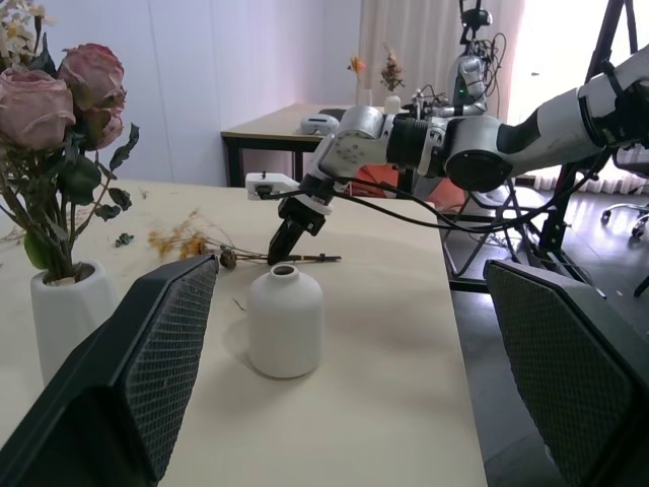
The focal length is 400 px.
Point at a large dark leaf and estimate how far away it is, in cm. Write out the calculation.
Position in the image: (120, 197)
Edge pixels: (111, 187), (130, 206)
Apparent span = sqrt((130 - 111)^2 + (206 - 187)^2) = 27 px
True span ≈ 1.8 cm
Distance = focal length * true span / apparent span = 400 * 1.8 / 27 = 26.7 cm
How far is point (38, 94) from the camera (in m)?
0.215
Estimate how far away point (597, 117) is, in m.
0.341
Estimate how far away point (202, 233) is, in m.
0.689
